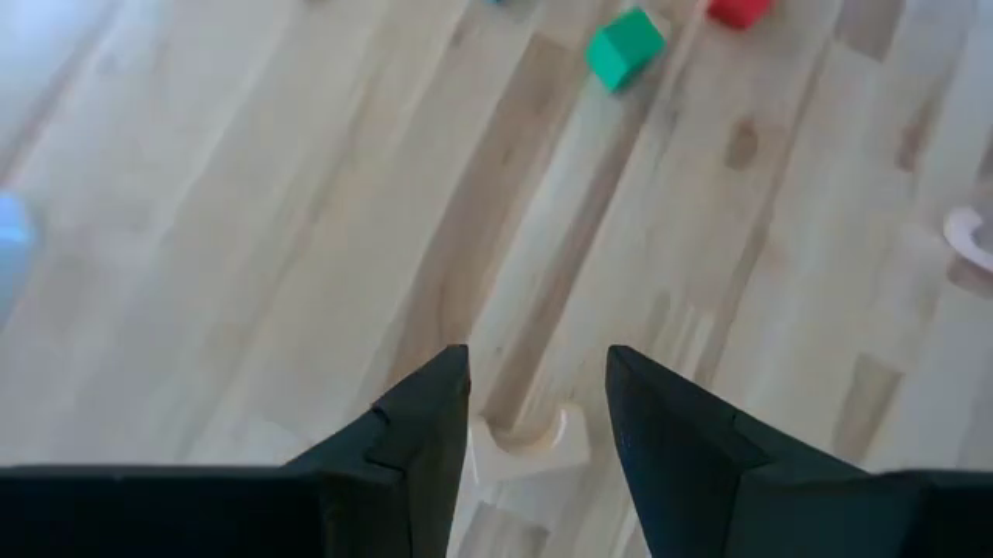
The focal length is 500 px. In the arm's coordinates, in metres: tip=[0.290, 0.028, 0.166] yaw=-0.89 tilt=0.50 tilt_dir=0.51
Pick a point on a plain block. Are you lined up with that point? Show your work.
Plain block: pixel (525, 454)
Where the gripper would land: (488, 362)
Gap right in the picture ≈ 0.020 m
Gap up in the picture ≈ -0.051 m
Picture right, in the arm's axes = (cos(yaw), sin(yaw)) = (cos(-0.89), sin(-0.89)) = (0.629, -0.777)
Picture up, in the arm's axes = (-sin(yaw), cos(yaw)) = (0.777, 0.629)
Move = gap right × picture right + gap up × picture up = 0.020 × (0.629, -0.777) + (-0.051) × (0.777, 0.629) = (-0.027, -0.048) m
New position = tip + move = (0.290, 0.028) + (-0.027, -0.048) = (0.263, -0.020) m
Length of the move = √((-0.027)² + (-0.048)²) = 0.055 m
Lined up (within 0.02 m)? 0.055 ≥ 0.02, so no
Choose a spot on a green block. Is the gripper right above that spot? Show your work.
Green block: pixel (624, 45)
Where the gripper would land: (488, 362)
Gap right in the picture ≈ 0.076 m
Gap up in the picture ≈ 0.181 m
Picture right, in the arm's axes = (cos(yaw), sin(yaw)) = (cos(-0.89), sin(-0.89)) = (0.629, -0.777)
Picture up, in the arm's axes = (-sin(yaw), cos(yaw)) = (0.777, 0.629)
Move = gap right × picture right + gap up × picture up = 0.076 × (0.629, -0.777) + 0.181 × (0.777, 0.629) = (0.188, 0.055) m
New position = tip + move = (0.290, 0.028) + (0.188, 0.055) = (0.478, 0.083) m
Length of the move = √(0.188² + 0.055²) = 0.196 m
Lined up (within 0.02 m)? 0.196 ≥ 0.02, so no
